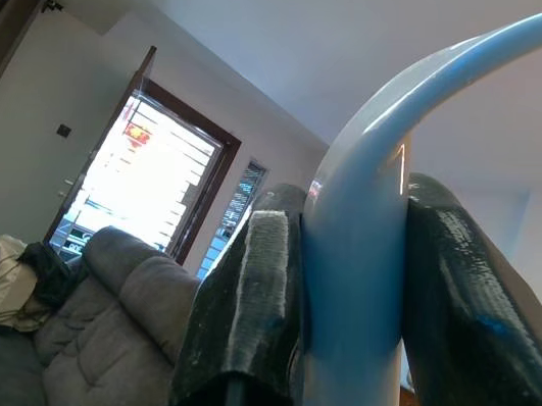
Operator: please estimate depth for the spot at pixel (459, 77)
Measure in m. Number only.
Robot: 0.065
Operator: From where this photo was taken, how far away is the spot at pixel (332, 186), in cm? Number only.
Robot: 7.2
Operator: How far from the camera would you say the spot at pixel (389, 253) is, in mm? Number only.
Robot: 73
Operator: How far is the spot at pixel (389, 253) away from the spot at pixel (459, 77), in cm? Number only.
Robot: 3.2
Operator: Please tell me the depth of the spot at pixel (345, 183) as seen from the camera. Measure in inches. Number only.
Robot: 2.8
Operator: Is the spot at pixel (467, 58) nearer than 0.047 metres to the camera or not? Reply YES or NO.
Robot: NO
